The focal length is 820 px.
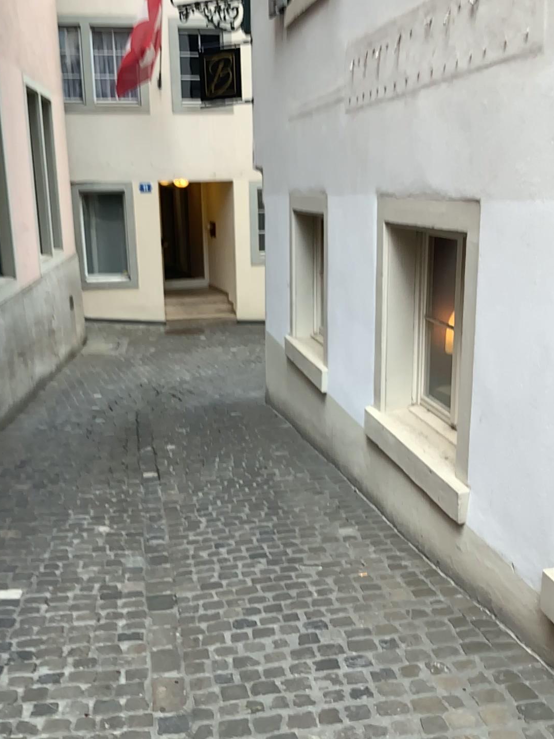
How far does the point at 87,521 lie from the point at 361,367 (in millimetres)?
1721

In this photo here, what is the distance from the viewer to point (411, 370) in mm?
4513

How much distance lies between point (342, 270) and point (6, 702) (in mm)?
3015

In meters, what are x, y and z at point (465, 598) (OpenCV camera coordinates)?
(0.75, 0.91, 3.29)

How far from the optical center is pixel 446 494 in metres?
3.59

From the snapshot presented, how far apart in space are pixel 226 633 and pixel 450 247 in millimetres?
2426

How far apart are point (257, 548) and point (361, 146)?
222 cm

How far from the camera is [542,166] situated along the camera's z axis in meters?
2.65

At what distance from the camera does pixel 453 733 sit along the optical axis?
238cm

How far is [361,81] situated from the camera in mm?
4470

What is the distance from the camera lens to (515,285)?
9.50 feet

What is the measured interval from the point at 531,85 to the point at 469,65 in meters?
0.53

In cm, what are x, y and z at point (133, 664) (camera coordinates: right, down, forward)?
(-51, 104, 288)

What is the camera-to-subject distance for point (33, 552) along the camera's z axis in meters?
3.99

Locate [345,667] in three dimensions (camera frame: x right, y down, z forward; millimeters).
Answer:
(235, 1014, 2784)

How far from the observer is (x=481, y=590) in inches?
128

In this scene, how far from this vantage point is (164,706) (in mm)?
2601
